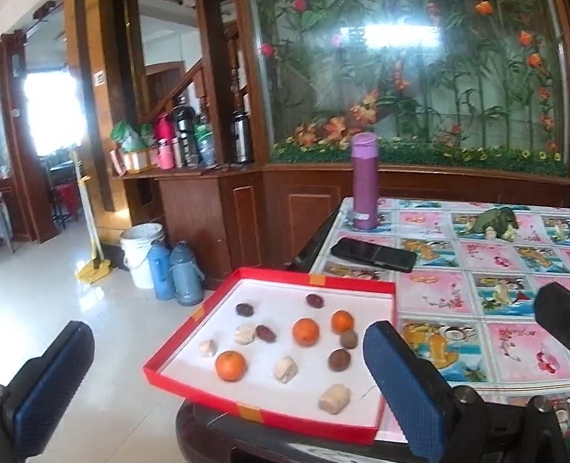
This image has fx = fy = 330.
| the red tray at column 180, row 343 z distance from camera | 0.4 m |
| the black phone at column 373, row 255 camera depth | 0.6 m |
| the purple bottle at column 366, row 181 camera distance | 0.7 m |
